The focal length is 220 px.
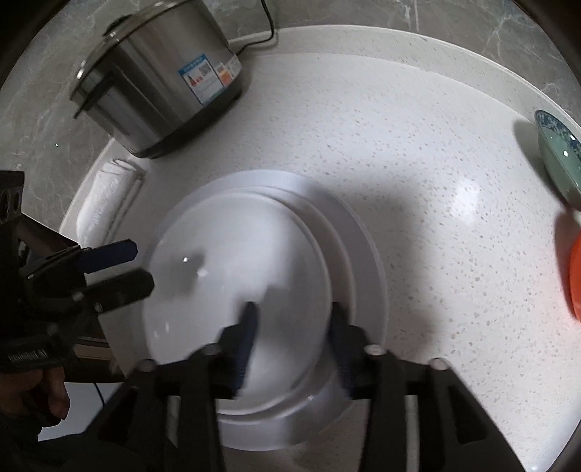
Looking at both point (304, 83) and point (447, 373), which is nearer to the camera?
point (447, 373)

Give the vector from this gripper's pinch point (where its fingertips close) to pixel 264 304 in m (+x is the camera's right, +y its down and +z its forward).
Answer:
(-0.017, -0.002, 0.008)

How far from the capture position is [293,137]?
20.7 centimetres

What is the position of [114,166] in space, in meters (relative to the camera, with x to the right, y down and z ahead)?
(-0.320, -0.152, 0.291)

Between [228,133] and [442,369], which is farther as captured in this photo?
[228,133]

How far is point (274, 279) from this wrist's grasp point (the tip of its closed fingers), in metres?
0.023

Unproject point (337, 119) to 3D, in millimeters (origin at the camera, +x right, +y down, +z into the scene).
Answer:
(50, -137, 200)

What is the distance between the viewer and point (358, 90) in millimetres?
212

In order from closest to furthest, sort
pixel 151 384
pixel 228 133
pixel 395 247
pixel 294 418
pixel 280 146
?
pixel 151 384, pixel 294 418, pixel 395 247, pixel 280 146, pixel 228 133

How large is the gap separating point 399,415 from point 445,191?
0.163 meters

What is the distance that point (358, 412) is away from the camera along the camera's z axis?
107 mm

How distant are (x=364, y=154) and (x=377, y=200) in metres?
0.050

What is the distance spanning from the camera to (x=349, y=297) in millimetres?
121

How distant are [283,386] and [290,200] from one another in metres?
0.114

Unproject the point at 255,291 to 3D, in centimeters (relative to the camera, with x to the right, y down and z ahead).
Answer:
(-2.2, 2.8, 14.3)

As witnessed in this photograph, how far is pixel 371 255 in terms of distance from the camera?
12.8 centimetres

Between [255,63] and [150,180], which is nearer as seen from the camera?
[150,180]

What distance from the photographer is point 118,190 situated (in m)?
0.261

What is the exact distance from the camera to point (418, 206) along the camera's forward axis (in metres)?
0.144

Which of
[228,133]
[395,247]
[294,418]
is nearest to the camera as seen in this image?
[294,418]

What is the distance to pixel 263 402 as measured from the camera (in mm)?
107

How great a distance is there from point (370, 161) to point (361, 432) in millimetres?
205

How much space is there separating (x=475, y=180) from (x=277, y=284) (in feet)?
0.610

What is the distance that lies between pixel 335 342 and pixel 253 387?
0.206ft

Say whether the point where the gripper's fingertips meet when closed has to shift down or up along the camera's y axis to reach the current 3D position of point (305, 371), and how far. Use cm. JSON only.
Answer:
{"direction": "down", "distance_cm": 3.1}

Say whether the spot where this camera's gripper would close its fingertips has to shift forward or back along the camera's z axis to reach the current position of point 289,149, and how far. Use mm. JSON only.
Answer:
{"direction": "forward", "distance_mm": 72}

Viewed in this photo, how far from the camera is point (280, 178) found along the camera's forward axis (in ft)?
0.508
